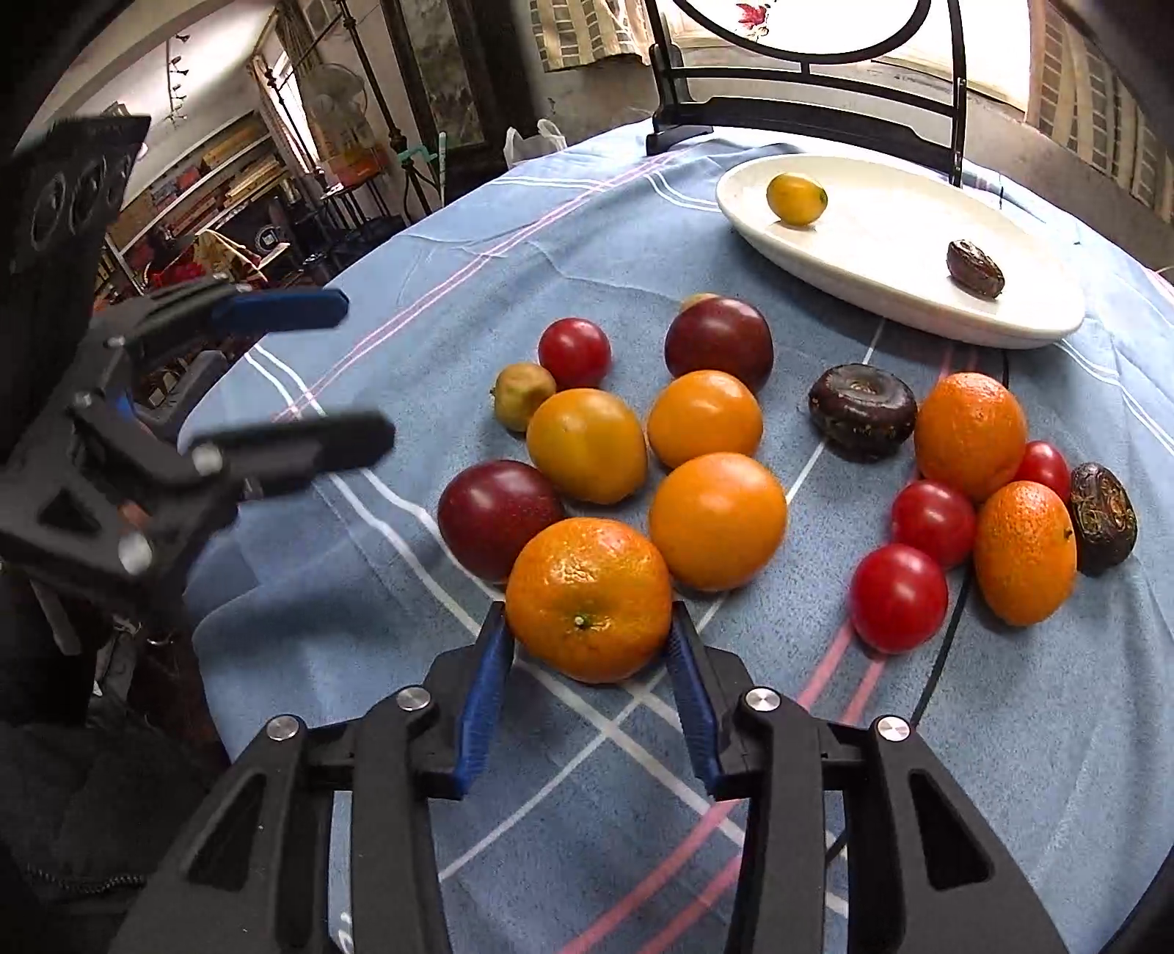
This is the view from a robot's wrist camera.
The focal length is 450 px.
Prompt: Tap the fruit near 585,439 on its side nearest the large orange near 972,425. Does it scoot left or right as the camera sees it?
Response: Left.

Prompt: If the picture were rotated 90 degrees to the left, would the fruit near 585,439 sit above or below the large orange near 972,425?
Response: Below.

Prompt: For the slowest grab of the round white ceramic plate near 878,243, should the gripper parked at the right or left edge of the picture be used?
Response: Left.

